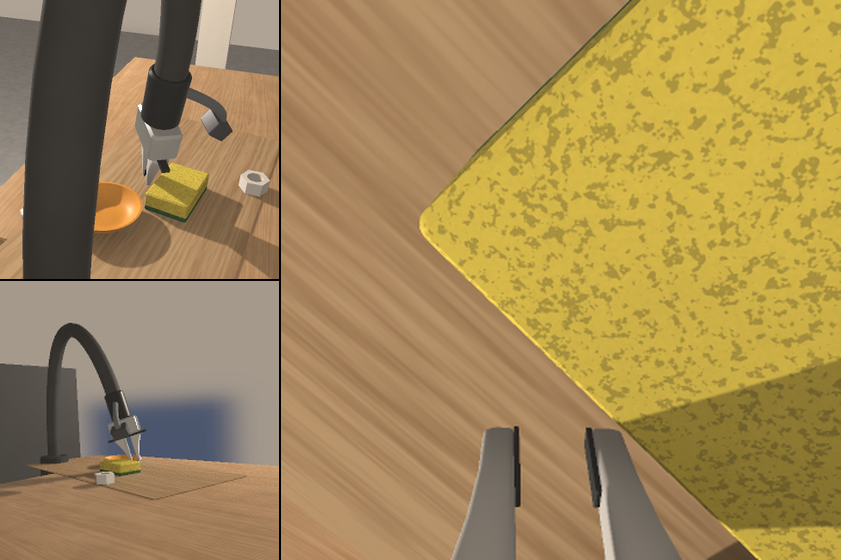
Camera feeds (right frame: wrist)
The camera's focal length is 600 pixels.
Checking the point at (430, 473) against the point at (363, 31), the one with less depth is the point at (363, 31).
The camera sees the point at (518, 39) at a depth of 9 cm.
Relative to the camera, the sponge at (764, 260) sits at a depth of 7 cm.
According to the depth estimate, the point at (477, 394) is 13 cm from the camera.
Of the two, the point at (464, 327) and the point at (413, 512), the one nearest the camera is the point at (464, 327).
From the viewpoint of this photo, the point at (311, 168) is 11 cm away.
